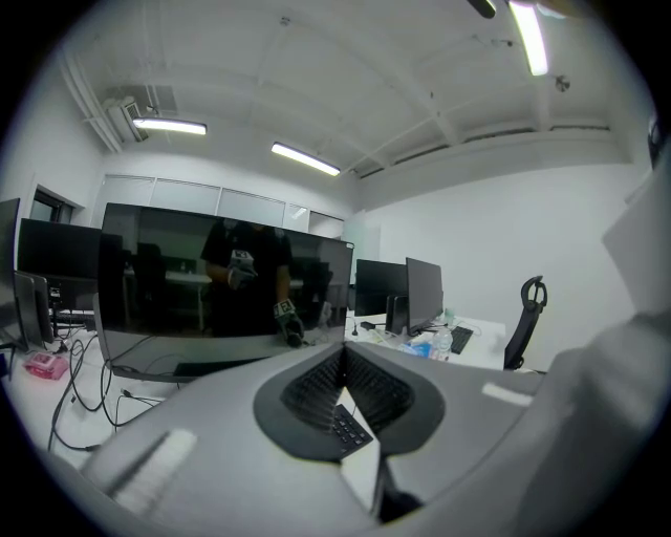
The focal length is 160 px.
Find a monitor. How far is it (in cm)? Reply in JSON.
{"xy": [379, 280], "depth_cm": 103.6}
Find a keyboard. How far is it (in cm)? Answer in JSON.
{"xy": [459, 335], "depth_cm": 79.5}
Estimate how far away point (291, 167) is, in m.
2.721
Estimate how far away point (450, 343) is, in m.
0.444
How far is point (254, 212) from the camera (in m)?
2.406
